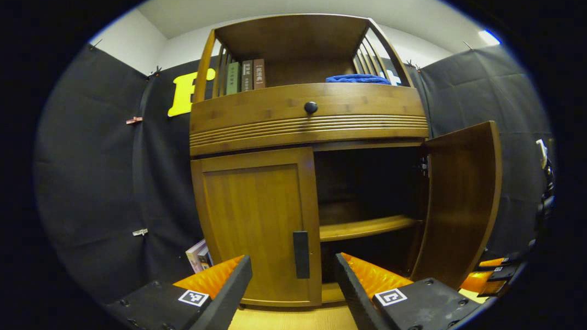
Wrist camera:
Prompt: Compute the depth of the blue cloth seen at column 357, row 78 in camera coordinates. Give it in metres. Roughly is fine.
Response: 0.42

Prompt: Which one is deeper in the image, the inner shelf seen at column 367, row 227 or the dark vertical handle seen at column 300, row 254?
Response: inner shelf

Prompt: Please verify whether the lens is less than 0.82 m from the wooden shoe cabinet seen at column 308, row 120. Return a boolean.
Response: True

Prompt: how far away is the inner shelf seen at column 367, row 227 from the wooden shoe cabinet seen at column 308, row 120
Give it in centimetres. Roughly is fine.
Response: 31

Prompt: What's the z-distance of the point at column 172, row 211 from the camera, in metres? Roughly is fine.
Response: 0.76

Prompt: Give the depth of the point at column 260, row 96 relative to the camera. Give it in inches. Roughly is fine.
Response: 14

